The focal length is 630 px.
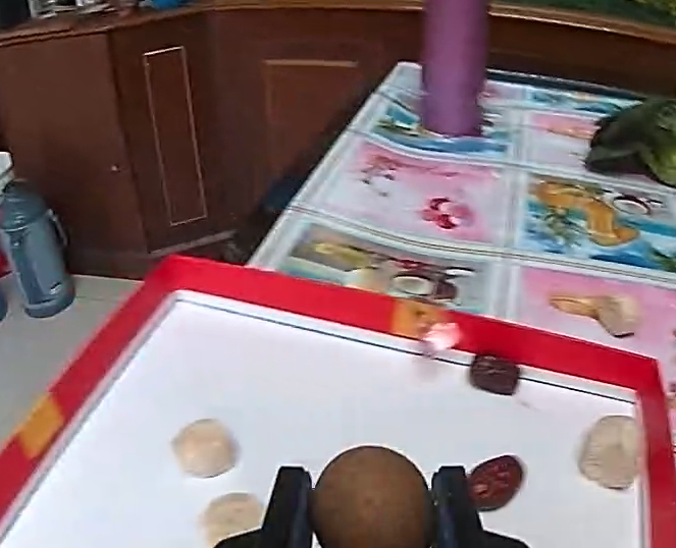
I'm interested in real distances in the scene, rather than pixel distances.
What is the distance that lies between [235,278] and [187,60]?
49.64 inches

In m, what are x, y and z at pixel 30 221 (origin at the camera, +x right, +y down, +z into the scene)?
(-0.783, -0.146, 1.459)

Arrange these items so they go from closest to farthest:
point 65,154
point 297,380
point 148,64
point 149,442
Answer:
point 149,442
point 297,380
point 148,64
point 65,154

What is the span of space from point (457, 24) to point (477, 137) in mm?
110

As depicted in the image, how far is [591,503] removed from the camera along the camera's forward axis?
238 millimetres

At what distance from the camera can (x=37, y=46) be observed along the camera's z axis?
1.346 metres

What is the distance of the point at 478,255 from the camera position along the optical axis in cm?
40.5

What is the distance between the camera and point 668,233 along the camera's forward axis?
0.430m

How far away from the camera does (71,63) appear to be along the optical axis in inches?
53.39

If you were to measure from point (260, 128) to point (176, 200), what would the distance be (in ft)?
0.974

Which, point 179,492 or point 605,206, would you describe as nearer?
point 179,492

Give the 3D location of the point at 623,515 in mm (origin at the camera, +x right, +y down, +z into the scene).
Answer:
(121, 101, 231)

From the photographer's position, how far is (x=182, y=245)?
1.682 m

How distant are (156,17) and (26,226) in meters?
0.609

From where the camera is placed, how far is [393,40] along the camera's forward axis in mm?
1323

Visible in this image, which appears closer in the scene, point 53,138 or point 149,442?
point 149,442

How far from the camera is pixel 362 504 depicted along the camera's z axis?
0.341ft

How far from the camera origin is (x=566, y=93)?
67.6 cm

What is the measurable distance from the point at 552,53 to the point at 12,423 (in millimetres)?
1448

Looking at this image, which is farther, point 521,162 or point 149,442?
point 521,162

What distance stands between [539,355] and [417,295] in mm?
96

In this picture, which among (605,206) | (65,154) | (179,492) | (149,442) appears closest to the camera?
(179,492)

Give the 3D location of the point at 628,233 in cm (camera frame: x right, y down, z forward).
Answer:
(21.3, -3.3, 42.8)
